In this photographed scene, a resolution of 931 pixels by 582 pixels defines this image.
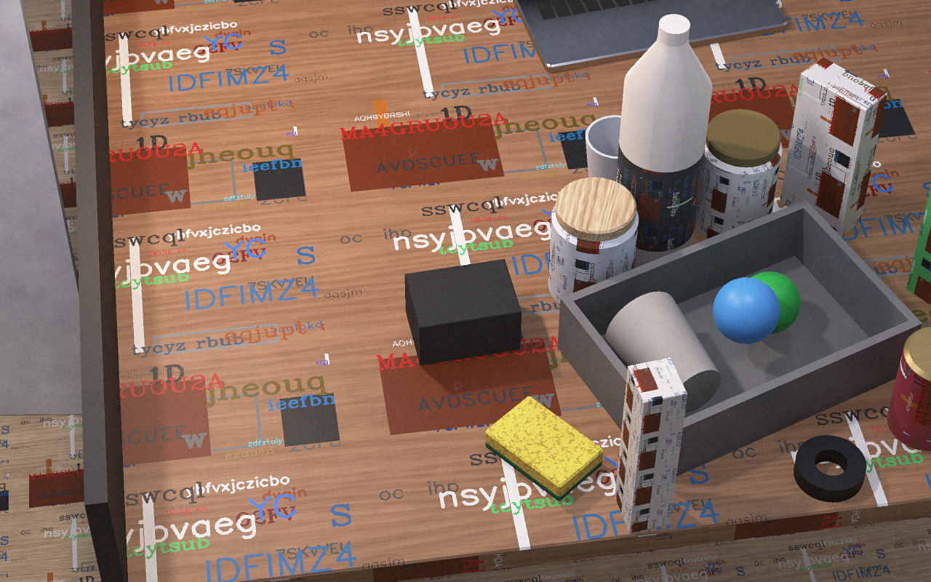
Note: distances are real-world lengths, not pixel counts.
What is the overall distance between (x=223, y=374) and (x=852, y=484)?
2.091 feet

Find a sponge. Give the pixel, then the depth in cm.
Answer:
(544,448), 193.2 cm

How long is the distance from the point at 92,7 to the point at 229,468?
59.6cm

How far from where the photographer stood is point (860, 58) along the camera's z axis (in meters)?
2.371

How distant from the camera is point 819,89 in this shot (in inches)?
81.06

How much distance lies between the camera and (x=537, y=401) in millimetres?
1974

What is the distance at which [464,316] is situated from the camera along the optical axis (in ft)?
6.572

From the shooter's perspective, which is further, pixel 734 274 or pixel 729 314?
pixel 734 274

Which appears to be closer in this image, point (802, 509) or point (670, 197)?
point (802, 509)

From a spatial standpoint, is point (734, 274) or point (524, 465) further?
point (734, 274)

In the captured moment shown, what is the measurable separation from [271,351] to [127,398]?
15.5 cm

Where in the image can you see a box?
(462, 311)

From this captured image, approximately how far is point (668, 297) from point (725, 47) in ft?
1.630

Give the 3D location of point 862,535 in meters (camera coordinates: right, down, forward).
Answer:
(0.563, 0.346, 2.824)

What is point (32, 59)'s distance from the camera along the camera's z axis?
2.466 m

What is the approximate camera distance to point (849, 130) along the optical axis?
6.760 feet

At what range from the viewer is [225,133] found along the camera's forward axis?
89.54 inches

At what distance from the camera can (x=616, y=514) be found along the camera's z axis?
1.908m

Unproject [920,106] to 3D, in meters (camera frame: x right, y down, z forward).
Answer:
(0.529, -0.214, 2.313)
